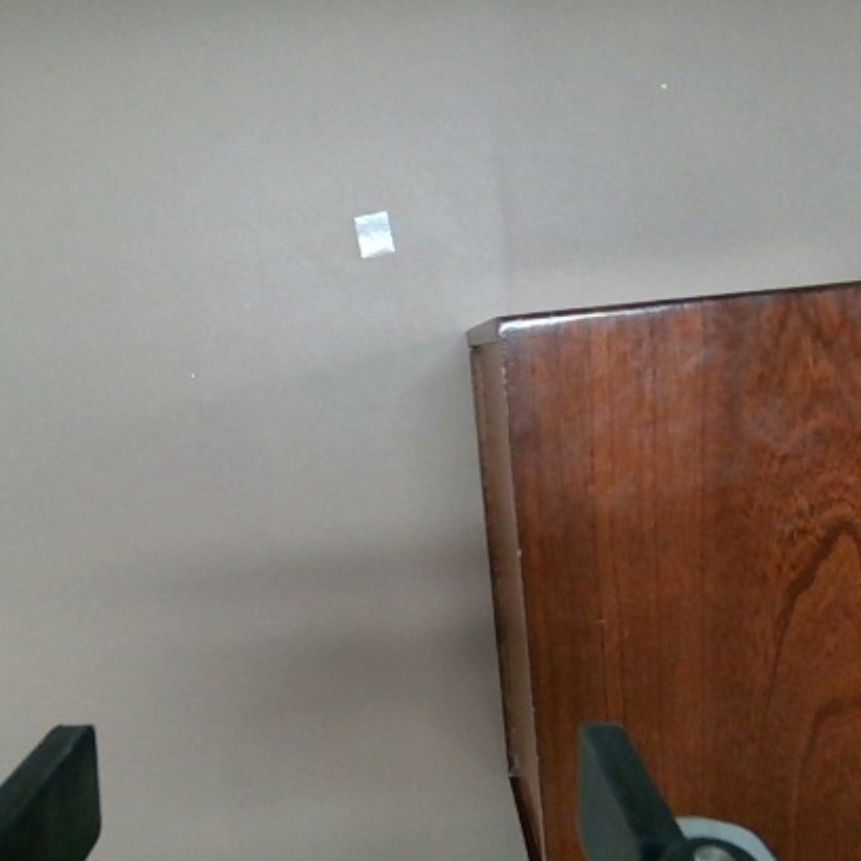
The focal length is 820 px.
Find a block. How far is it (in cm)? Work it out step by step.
Pixel: (767, 501)
Edge pixels: (754, 294), (774, 847)
Size in pixels = √((774 − 754)² + (847 − 294)²) = 553 px
Physical size ≈ 27.3 cm
Depth = focal length × physical size ÷ size in pixels = 820 × 27.3 ÷ 553 = 40.5 cm
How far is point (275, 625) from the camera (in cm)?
61.3
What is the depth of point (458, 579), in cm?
60.8
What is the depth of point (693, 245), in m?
0.583
